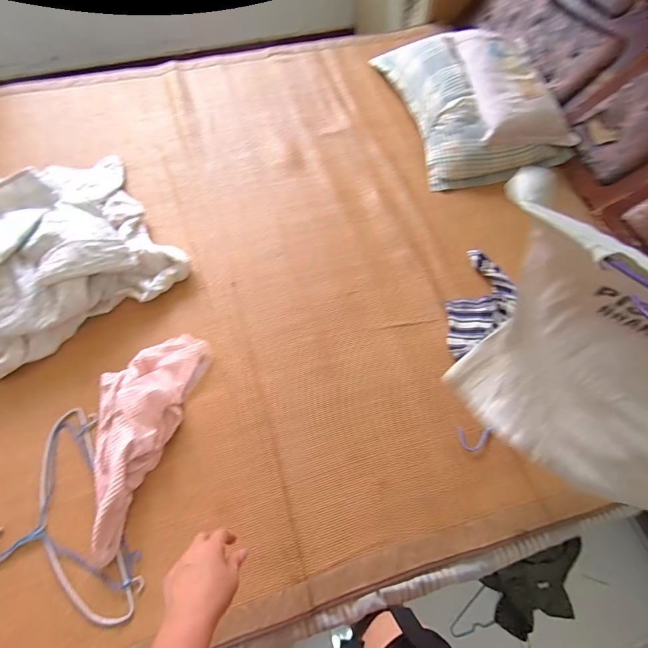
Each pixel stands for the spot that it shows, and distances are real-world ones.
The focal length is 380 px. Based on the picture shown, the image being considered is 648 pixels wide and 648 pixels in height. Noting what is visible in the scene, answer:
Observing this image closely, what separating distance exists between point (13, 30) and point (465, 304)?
237.4 cm

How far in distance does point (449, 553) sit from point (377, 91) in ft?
4.70

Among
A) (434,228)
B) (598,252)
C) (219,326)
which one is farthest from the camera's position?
(434,228)

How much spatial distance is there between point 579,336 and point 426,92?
104.0cm

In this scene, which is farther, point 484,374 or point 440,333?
point 440,333

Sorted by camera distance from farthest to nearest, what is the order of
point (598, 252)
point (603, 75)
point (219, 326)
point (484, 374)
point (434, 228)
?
point (603, 75) > point (434, 228) > point (219, 326) > point (484, 374) > point (598, 252)

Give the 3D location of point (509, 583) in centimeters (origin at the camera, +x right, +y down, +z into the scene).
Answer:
(52.9, 73.9, 107.5)

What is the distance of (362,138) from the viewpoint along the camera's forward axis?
1282 millimetres

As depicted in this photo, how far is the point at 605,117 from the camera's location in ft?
3.79

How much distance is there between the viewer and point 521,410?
727mm

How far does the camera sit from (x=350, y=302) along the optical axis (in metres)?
1.01

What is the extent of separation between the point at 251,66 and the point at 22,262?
108.1 centimetres

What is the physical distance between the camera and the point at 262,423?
840 mm

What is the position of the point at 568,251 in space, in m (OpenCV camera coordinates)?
(0.372, -0.111, 0.575)

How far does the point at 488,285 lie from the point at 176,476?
0.90m

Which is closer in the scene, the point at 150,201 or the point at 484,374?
the point at 484,374

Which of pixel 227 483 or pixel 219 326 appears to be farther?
pixel 219 326

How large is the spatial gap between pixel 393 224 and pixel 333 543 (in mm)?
838

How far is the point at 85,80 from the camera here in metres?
1.35

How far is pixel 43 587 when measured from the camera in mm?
704

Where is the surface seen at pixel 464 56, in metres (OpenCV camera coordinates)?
(0.467, -0.889, 1.254)

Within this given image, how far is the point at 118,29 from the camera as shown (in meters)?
1.86

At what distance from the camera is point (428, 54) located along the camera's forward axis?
1.32 m
